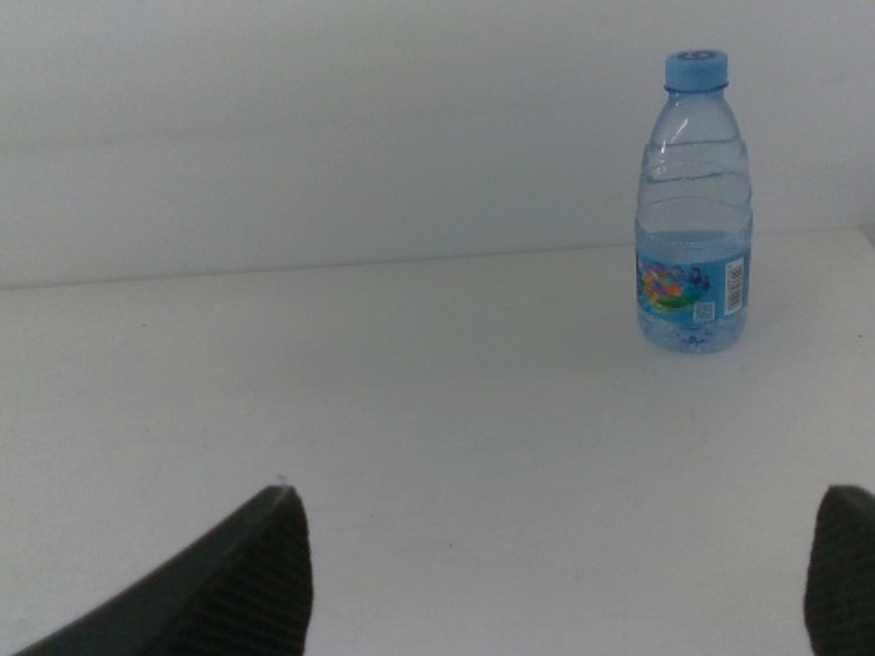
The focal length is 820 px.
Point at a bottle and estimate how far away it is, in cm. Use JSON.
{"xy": [691, 226], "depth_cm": 45.3}
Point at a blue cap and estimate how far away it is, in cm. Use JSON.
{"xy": [695, 66], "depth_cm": 42.6}
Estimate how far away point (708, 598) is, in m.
0.324
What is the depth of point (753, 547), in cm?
34.6
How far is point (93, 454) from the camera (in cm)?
45.2
